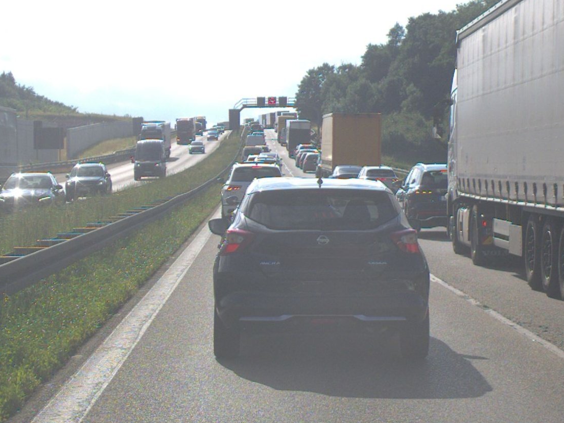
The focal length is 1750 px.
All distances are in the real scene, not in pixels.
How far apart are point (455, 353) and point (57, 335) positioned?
137 inches

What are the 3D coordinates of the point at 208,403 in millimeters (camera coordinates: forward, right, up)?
(11543, -487, -1255)

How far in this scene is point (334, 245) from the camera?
44.0 feet

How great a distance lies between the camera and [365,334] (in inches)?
558

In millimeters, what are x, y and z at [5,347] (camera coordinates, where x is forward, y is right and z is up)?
(11888, -1876, -919)

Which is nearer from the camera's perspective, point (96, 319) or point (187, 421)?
point (187, 421)

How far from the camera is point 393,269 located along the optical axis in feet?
44.5

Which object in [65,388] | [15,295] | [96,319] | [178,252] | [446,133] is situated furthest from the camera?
[446,133]

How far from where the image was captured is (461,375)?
13.2 m

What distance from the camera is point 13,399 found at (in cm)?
1120

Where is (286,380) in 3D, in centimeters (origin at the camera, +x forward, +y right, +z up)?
(1283, 3, -123)

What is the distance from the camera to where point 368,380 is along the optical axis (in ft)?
42.2

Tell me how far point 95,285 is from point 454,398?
7.24 meters

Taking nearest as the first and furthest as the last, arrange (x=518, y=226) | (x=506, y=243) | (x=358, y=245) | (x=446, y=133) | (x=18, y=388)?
(x=18, y=388) < (x=358, y=245) < (x=518, y=226) < (x=506, y=243) < (x=446, y=133)

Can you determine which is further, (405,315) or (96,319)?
(96,319)

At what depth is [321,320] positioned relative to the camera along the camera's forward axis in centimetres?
1353

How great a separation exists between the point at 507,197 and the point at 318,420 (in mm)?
15507

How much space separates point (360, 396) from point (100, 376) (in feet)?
7.04

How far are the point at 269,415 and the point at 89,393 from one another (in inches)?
62.3

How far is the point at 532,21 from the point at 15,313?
11813 mm

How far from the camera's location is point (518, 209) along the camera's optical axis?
26304mm

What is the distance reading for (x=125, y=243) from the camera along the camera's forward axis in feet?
83.9

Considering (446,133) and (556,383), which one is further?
(446,133)
